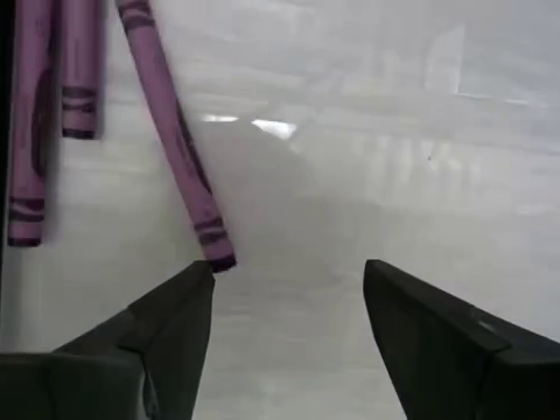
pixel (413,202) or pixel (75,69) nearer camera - Pixel (75,69).
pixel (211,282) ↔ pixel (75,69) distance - 6 cm.
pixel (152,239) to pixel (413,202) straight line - 8 cm.
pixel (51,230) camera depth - 10 cm.
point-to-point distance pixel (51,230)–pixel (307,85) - 8 cm.
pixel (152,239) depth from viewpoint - 10 cm.
